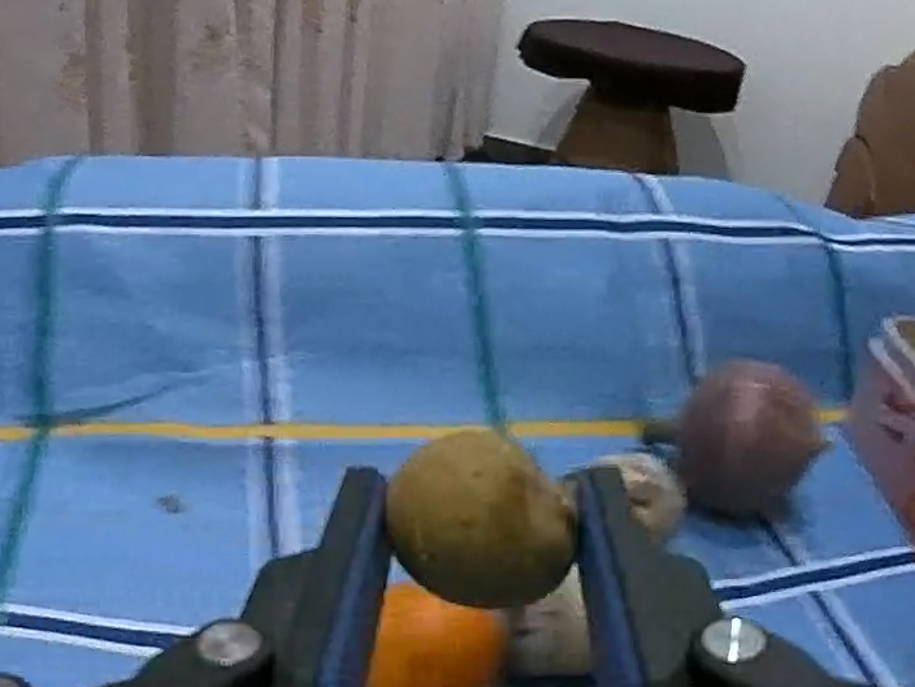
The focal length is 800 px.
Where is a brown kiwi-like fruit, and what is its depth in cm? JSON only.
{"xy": [477, 519], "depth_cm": 10.5}
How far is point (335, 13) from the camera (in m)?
1.605
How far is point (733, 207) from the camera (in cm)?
32.6
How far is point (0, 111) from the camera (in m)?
0.949
